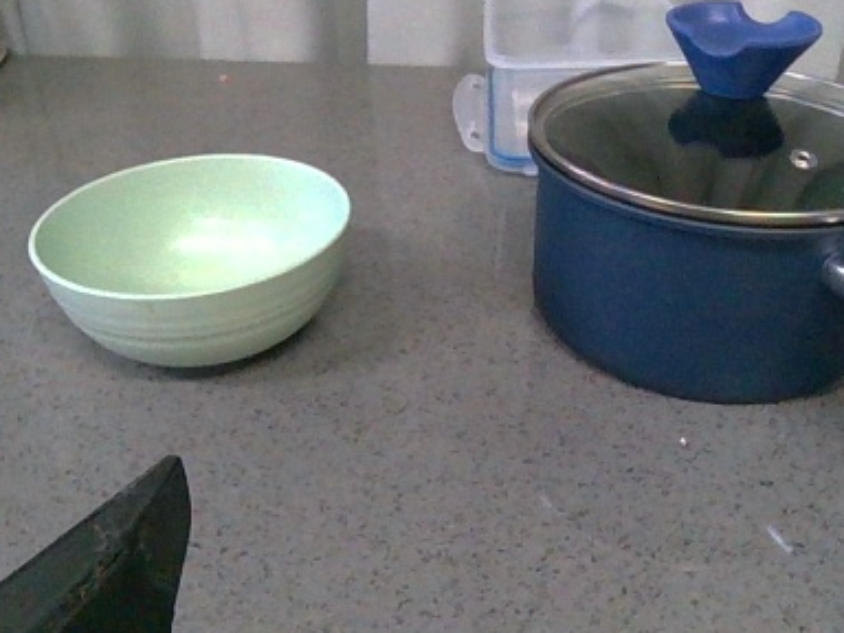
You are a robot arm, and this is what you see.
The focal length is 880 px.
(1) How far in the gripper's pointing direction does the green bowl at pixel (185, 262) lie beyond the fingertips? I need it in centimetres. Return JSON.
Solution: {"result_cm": 29.7}
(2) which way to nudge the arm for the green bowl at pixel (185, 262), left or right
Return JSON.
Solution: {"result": "left"}
